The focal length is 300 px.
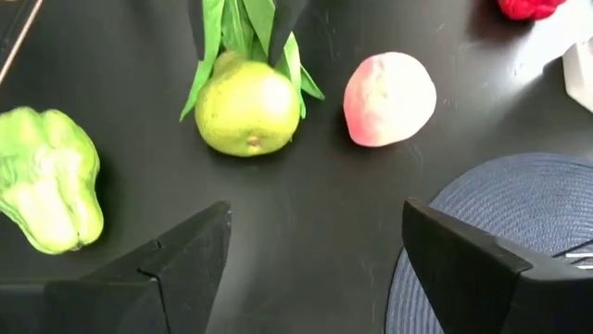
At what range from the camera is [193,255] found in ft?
0.240

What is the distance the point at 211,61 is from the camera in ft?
0.830

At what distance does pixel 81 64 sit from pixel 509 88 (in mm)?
443

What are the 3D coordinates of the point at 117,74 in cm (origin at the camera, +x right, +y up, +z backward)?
(-16.7, 8.5, -28.2)

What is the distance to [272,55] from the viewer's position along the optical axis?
0.758 ft

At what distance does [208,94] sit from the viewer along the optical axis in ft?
0.703

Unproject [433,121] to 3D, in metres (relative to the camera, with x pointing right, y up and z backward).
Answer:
(0.138, 0.043, -0.299)

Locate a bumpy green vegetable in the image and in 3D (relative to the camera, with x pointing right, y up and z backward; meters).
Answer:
[51, 181], at (-0.155, -0.011, -0.190)

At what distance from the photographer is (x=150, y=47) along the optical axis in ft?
0.981

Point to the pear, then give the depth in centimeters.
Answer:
[246,113], 21.1 centimeters

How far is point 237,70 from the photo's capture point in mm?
217

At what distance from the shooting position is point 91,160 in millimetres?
212

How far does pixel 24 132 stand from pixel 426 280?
0.796ft

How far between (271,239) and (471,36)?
0.336 meters

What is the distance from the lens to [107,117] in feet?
0.862

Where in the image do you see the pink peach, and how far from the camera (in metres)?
(389, 97), 0.230 metres

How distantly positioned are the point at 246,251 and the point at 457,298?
0.575 feet

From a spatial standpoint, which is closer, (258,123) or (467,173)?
(258,123)

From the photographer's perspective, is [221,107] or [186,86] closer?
[221,107]

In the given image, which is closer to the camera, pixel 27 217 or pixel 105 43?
pixel 27 217
